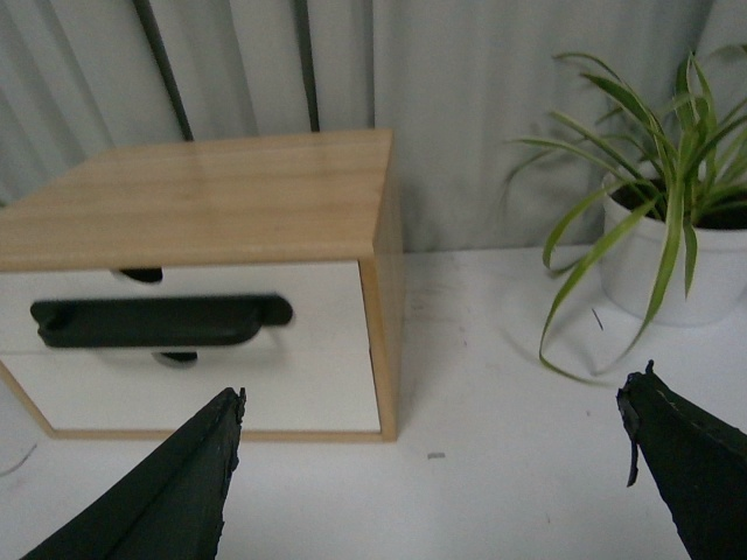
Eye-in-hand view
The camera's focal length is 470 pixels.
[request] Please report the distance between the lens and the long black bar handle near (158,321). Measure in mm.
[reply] Measured from the camera, the long black bar handle near (158,321) is 331 mm away.
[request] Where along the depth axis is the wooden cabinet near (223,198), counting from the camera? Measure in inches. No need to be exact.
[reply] The wooden cabinet near (223,198) has a depth from the camera of 16 in.
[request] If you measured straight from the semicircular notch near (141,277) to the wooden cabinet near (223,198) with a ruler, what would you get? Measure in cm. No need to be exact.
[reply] From the semicircular notch near (141,277) to the wooden cabinet near (223,198) it is 10 cm.
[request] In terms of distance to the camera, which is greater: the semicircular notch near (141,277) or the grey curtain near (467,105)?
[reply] Between the grey curtain near (467,105) and the semicircular notch near (141,277), the one that lies farther from the camera is the grey curtain.
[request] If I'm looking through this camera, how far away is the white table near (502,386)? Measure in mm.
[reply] The distance from the camera to the white table near (502,386) is 480 mm.
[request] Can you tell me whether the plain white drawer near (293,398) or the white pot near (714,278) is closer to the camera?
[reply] Of the plain white drawer near (293,398) and the white pot near (714,278), nearest the camera position is the plain white drawer.
